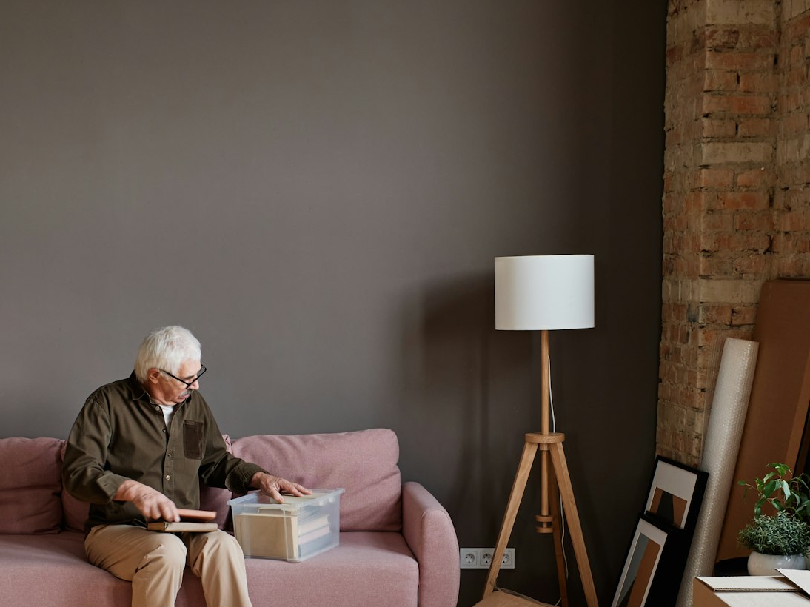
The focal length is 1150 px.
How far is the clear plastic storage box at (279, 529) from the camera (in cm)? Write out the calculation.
Edges: (233, 529), (339, 524)
Physical size ~ 36.2 cm
Size in pixels = sqrt((339 - 233)**2 + (529 - 524)**2) = 106 px
Distance = focal length * physical size / size in pixels = 1150 * 36.2 / 106 = 392.7 cm
